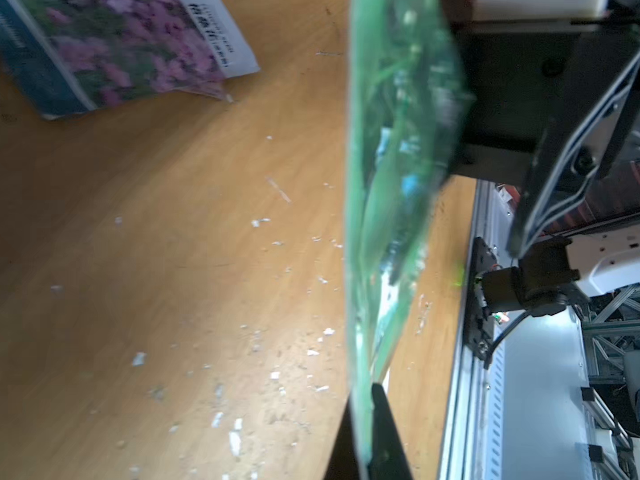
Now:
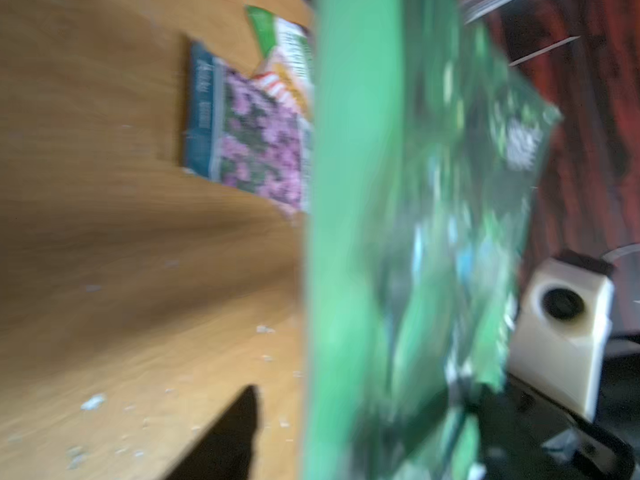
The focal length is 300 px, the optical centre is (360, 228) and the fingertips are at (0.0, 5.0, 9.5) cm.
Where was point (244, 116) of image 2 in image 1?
out of view
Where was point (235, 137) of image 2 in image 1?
[75, 33]
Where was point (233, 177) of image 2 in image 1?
[114, 90]
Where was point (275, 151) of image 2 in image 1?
[142, 20]
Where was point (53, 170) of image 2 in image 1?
out of view
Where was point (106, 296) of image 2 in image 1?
[75, 285]
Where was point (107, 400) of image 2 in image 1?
[149, 353]
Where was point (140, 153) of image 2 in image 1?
out of view
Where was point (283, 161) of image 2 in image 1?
[162, 28]
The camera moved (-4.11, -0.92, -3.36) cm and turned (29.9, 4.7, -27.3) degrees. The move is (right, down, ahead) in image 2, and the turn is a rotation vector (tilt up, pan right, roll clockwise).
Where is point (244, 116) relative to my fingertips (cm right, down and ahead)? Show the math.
Match in image 1: out of view, so can't triangulate
Estimated depth ~ 28.2 cm
Right of the camera ~ -10.9 cm
Down from the camera ~ -9.9 cm
From the fingertips = (right, down, depth) - fingertips = (-10.9, -9.9, 28.2) - (0.0, 5.0, 9.5) = (-10.9, -14.9, 18.7) cm
Between the fingers? no
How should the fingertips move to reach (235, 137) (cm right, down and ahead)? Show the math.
Match in image 1: (75, 33)
Lens distortion: small, but non-square pixels can throw off triangulation
Estimated depth ~ 26.9 cm
Right of the camera ~ -11.2 cm
Down from the camera ~ -7.6 cm
From the fingertips = (right, down, depth) - fingertips = (-11.2, -7.6, 26.9) - (0.0, 5.0, 9.5) = (-11.2, -12.6, 17.4) cm
Between the fingers? no
